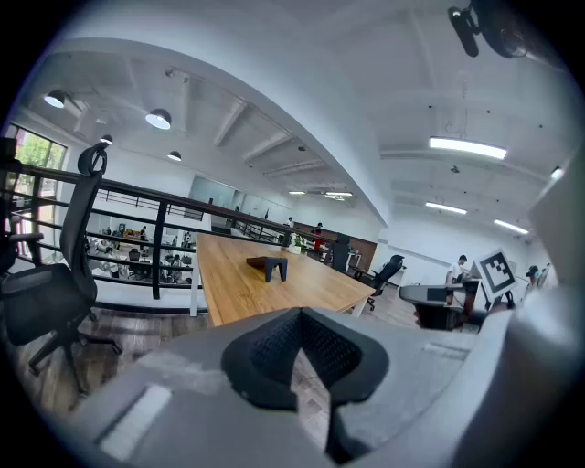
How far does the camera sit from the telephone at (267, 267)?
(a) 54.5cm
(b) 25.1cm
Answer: a
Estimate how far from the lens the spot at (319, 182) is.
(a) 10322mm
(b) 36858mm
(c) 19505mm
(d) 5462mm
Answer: d
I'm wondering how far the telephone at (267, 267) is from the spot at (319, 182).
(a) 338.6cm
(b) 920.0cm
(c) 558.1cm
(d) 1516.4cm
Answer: c
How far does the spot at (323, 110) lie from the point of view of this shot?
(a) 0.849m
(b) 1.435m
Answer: b
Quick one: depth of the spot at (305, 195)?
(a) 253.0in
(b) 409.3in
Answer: a
